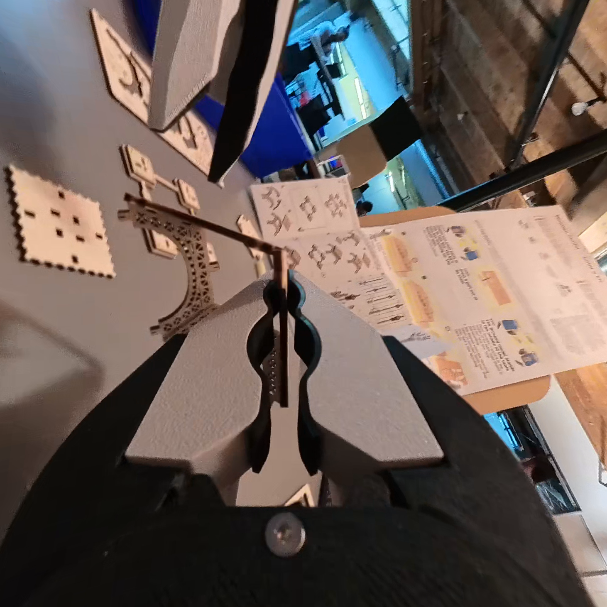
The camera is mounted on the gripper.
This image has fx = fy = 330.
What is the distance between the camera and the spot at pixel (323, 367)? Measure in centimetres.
It's roughly 8.5 centimetres from the lens.

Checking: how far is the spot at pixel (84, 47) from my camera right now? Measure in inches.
Maybe 9.2 inches.

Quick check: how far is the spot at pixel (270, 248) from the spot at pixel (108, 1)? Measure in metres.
It comes to 0.369 metres.

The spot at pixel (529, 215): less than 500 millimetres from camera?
no

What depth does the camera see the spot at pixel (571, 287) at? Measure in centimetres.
It's 57.1 centimetres away.

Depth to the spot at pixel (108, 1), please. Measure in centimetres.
About 30.0 centimetres from the camera.

